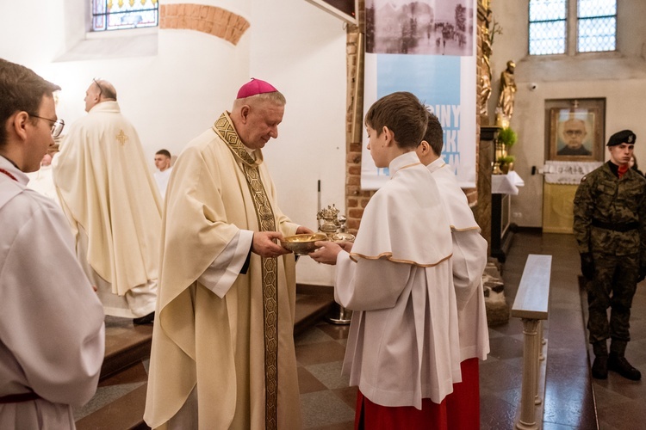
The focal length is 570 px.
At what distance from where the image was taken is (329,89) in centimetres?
568

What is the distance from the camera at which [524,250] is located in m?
11.3

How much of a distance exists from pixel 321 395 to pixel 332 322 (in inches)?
65.5

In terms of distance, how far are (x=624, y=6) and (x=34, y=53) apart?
13.3m

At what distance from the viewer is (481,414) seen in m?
3.64

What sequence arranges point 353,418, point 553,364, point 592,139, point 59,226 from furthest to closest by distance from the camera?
point 592,139, point 553,364, point 353,418, point 59,226

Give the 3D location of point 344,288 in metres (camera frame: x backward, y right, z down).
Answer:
(-2.13, 0.08, 0.27)

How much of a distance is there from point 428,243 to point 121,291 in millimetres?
3014

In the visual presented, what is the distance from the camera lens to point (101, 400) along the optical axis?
3371mm

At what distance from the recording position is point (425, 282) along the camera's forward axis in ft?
6.86

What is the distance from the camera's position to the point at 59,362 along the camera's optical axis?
1.29m

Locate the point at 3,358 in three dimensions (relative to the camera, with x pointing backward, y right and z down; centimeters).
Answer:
(-127, -71, 32)

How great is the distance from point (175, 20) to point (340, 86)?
111 inches

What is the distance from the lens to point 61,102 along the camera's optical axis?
8672 mm

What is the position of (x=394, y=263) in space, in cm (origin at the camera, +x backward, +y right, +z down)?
(-203, 26, 17)

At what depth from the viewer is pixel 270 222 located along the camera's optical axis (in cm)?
273

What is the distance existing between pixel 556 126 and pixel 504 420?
12.3 metres

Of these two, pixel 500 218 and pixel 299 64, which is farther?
pixel 500 218

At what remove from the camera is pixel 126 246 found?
4.45m

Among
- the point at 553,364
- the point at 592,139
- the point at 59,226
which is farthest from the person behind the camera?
the point at 592,139

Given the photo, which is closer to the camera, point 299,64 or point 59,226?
point 59,226

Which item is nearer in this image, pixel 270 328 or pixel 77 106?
pixel 270 328

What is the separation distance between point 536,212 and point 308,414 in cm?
1228
